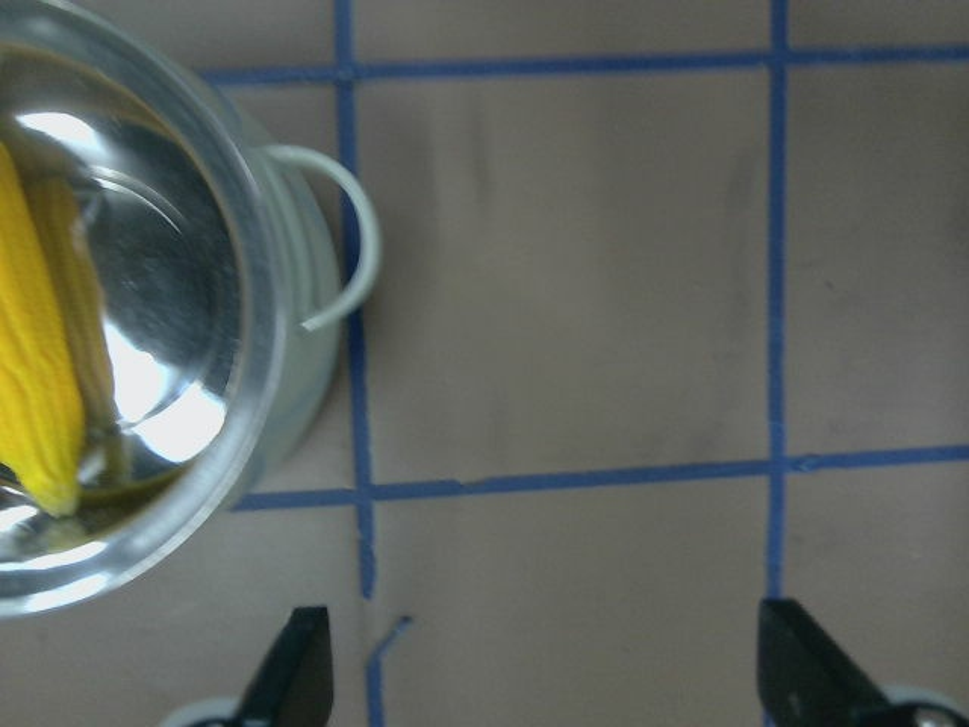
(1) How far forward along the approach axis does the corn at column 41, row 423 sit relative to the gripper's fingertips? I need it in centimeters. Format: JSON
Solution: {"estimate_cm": 14.3}
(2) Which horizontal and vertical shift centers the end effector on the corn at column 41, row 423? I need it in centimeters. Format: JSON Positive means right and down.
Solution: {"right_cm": -20.6, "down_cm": -1.8}
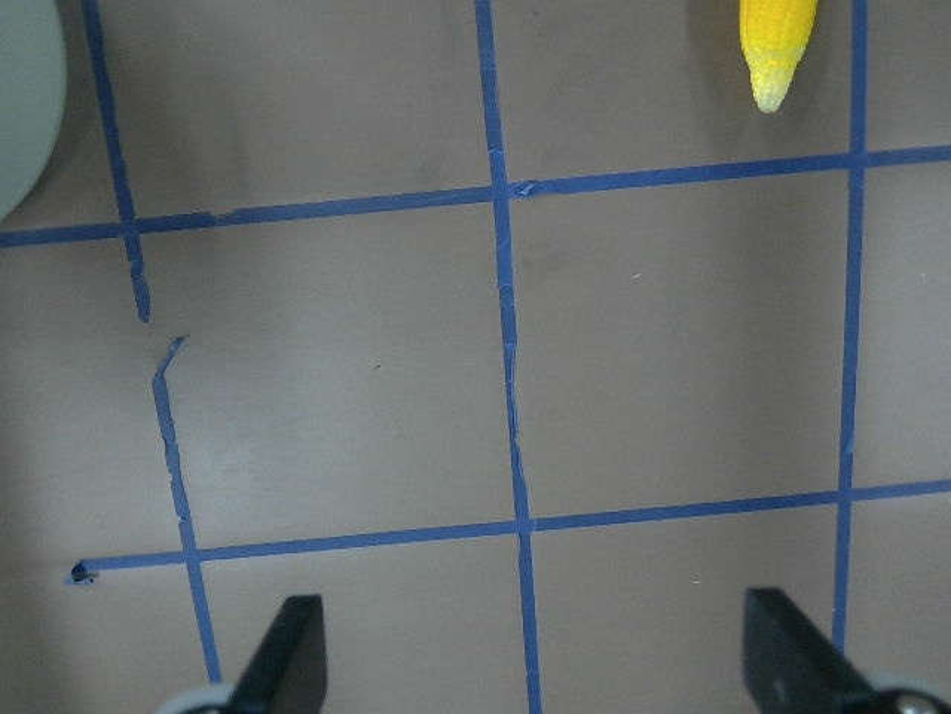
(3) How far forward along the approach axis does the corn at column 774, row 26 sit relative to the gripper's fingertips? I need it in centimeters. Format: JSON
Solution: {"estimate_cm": 26.5}
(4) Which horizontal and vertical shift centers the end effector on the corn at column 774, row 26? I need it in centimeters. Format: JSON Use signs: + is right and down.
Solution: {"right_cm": 15.8, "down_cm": -22.5}
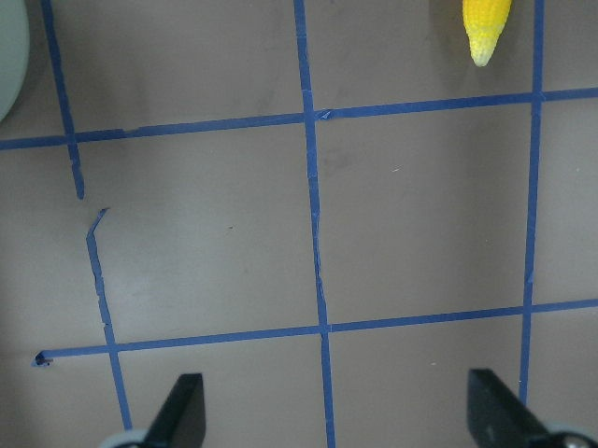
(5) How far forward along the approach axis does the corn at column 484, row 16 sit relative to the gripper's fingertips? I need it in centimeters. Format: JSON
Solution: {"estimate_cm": 25.9}
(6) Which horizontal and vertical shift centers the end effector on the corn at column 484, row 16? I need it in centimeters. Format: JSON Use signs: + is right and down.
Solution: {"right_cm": 15.3, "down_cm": -22.3}
